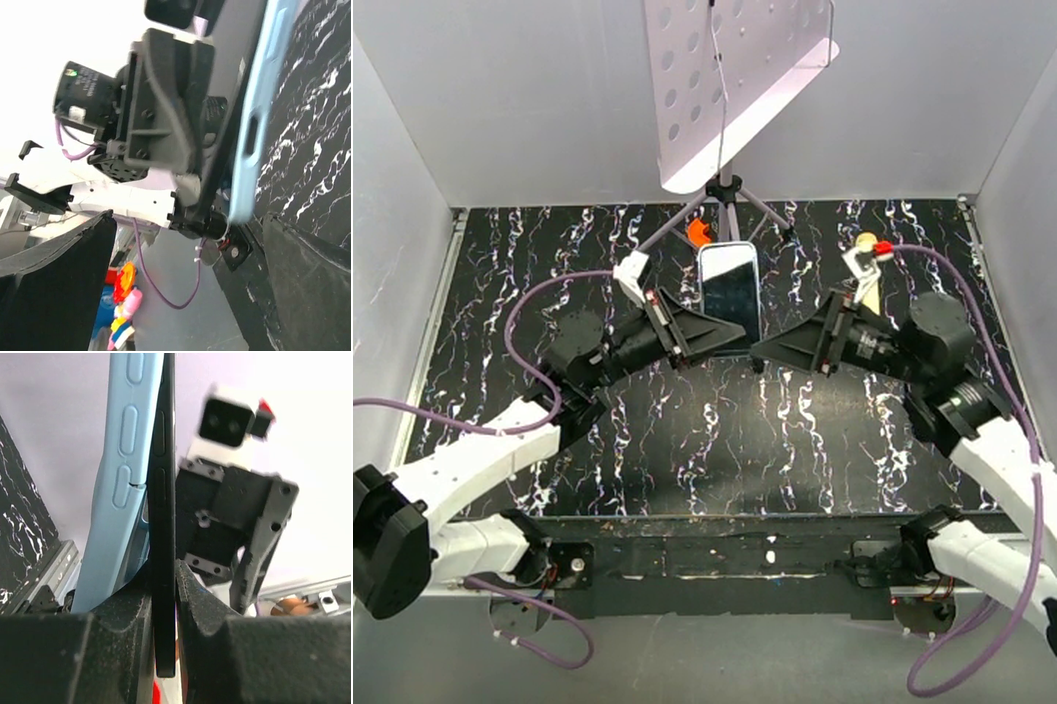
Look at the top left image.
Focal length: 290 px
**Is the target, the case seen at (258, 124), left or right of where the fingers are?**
Right for the case seen at (258, 124).

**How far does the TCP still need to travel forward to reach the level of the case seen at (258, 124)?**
About 0.6 inches, forward only.

